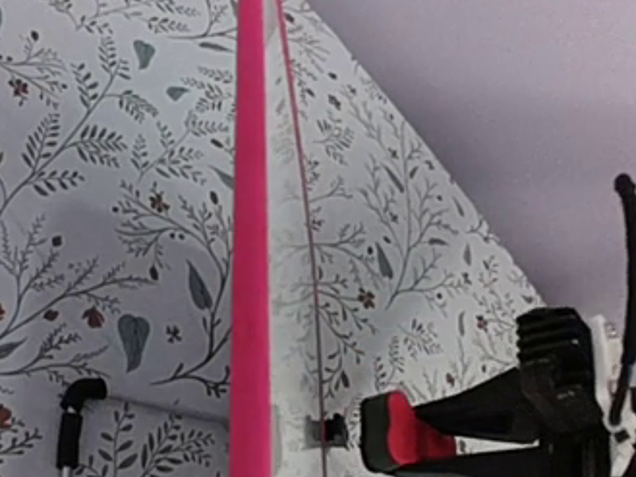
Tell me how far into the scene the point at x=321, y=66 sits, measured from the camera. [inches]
Roughly 24.8 inches.
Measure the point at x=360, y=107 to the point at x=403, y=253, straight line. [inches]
Roughly 6.5 inches.
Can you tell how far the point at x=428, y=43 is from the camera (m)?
Roughly 0.705 meters.
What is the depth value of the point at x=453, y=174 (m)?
Roughly 0.765 meters.
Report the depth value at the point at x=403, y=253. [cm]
Roughly 56.5 centimeters.
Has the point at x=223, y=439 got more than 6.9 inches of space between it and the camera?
Yes.
